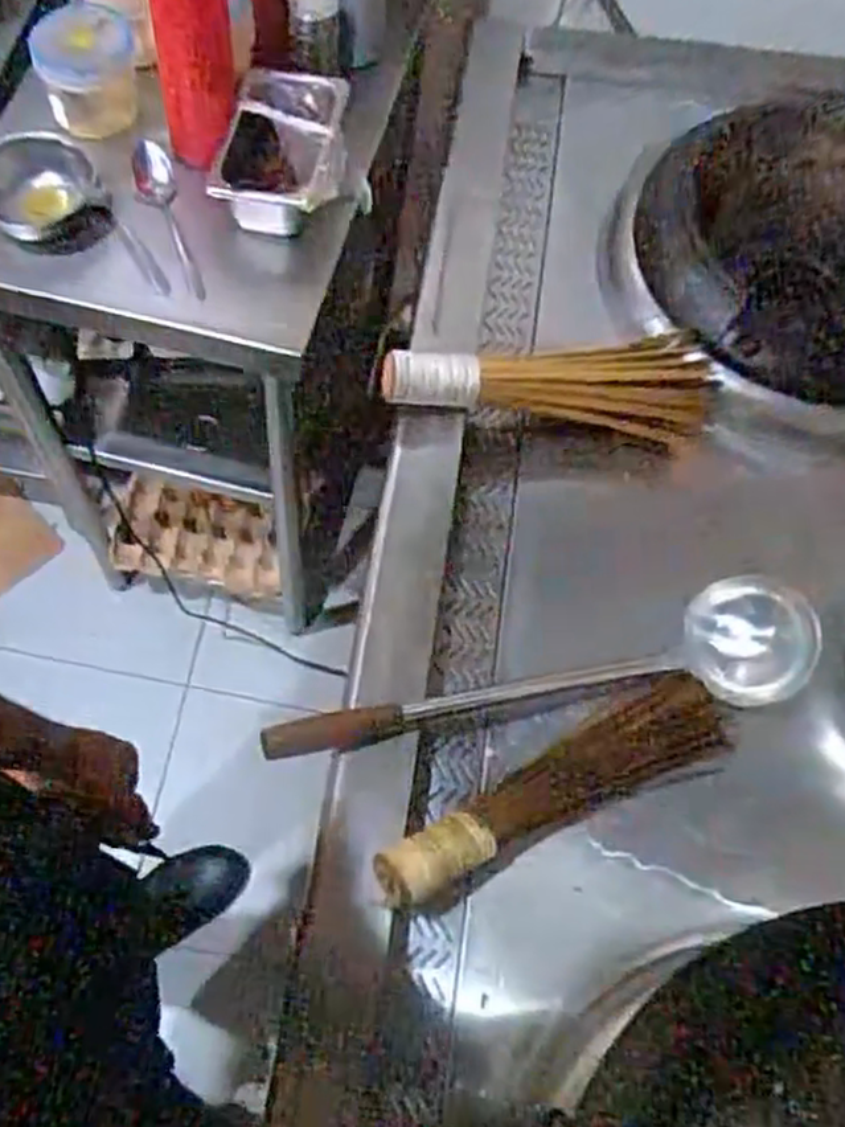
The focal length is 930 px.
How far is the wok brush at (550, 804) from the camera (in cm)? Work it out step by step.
Opposite edges: (380, 886), (716, 700)
Real span across the view ≈ 31.2 cm
Span in the image = √((716 − 380)² + (886 − 700)²) = 384 px
Distance = focal length × real span / span in the image = 930 × 31.2 / 384 = 75.6 cm
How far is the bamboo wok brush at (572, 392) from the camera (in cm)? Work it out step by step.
Opposite edges: (390, 351), (713, 401)
Real span across the view ≈ 31.1 cm
Span in the image = √((713 − 390)² + (401 − 351)²) = 327 px
Distance = focal length × real span / span in the image = 930 × 31.1 / 327 = 88.4 cm
